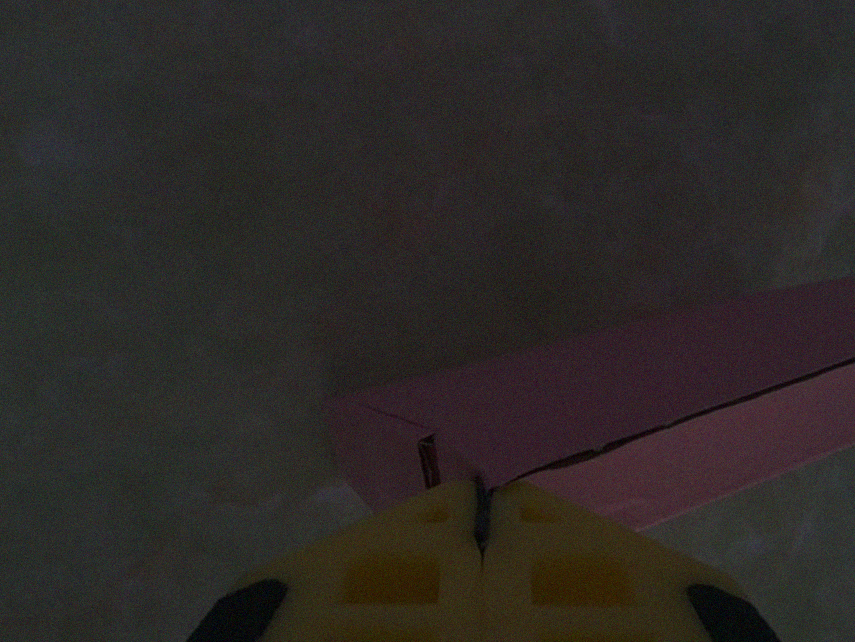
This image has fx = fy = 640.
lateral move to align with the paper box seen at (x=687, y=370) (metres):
right: 0.050
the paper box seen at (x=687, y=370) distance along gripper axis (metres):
0.059
